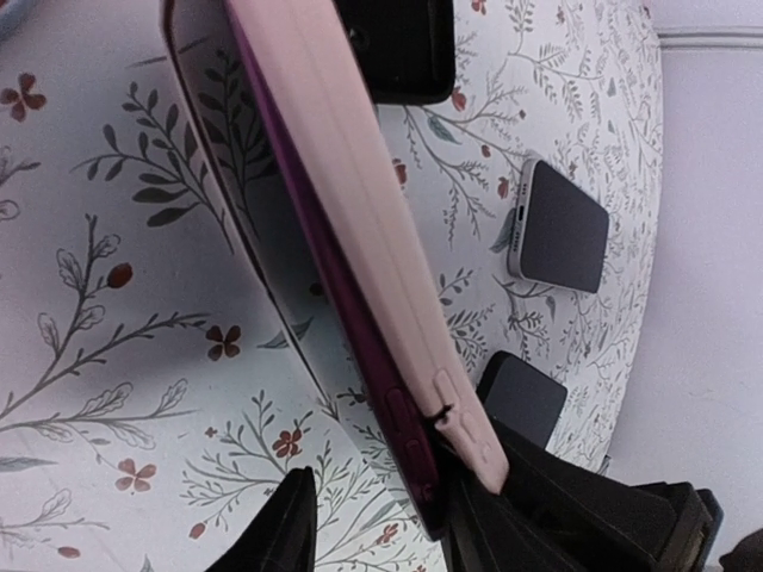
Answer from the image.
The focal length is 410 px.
[request] Suppose a sheet of paper hides the photo's left half. Would most of the dark phone at (518,393) be hidden?
[reply] no
[request] Towing the purple phone at (403,426) and the dark phone at (518,393) away from the lens together, is the purple phone at (403,426) the trailing one?
[reply] yes
[request] If sunlight bounced off a mirror at the dark phone at (518,393) and landed on the purple phone at (403,426), which way in the frame would the reflected light travel, right or left?
[reply] left
[request] If a sensor reports each object's distance from the lens in meters, which reading would be higher, the dark phone at (518,393) or the purple phone at (403,426)?
[reply] the dark phone
